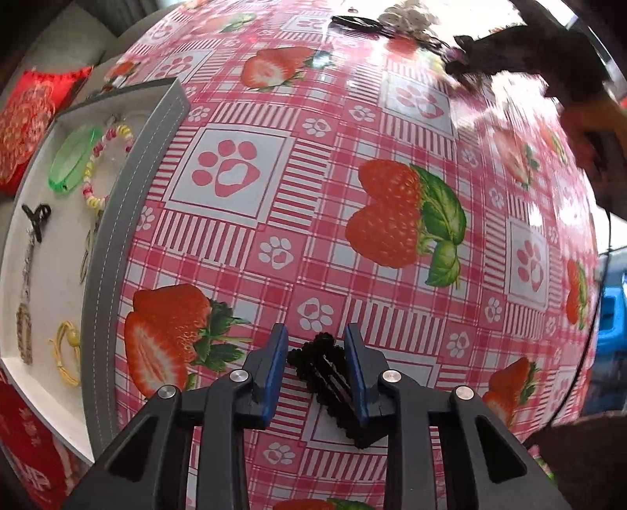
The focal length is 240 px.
the grey-rimmed white tray at pixel x=129, y=219 z-depth: 4.6 in.
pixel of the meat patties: Can't see any meat patties.
